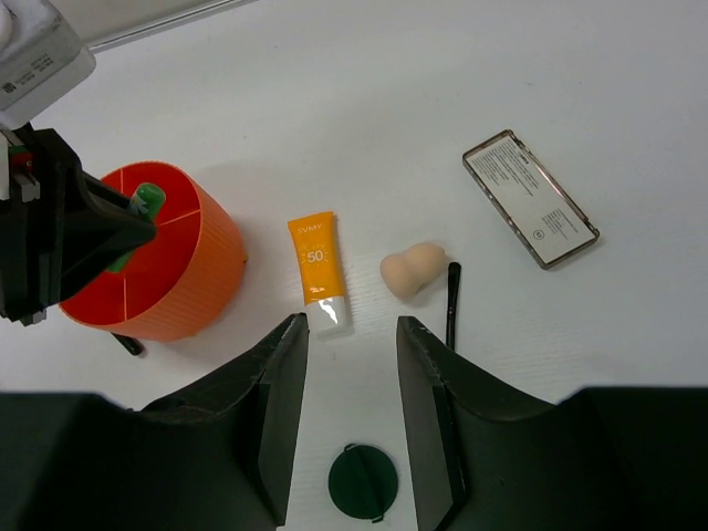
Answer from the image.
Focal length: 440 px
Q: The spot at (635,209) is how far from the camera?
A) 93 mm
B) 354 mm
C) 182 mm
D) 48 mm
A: B
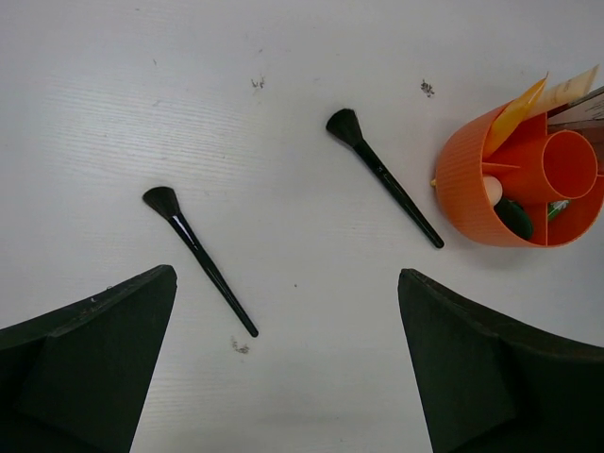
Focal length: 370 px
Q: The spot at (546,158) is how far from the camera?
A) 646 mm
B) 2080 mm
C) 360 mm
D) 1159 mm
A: C
